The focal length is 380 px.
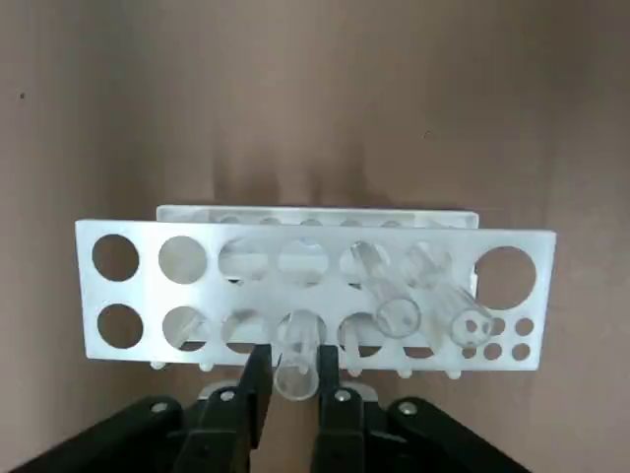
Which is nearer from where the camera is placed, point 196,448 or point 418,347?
point 196,448

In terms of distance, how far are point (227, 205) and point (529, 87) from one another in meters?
0.219

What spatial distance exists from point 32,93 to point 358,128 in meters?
0.224

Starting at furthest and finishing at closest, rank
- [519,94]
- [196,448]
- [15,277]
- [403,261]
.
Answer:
[15,277] > [519,94] > [403,261] > [196,448]

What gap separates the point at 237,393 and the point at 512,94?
0.831ft

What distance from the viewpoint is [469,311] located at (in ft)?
0.513

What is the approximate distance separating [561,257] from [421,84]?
159mm

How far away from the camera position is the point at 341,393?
109 millimetres

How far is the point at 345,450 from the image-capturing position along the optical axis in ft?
0.258

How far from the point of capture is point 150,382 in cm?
29.6

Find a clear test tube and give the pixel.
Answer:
[295, 357]

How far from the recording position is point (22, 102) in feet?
0.853

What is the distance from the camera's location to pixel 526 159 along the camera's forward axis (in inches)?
10.26

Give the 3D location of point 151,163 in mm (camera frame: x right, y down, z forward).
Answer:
(-116, -55, 266)

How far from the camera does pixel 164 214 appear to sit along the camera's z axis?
26.5 centimetres

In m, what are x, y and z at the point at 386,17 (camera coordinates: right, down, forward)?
(0.045, -0.146, 0.246)

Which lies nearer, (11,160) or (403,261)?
(403,261)

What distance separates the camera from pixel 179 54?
0.252 m
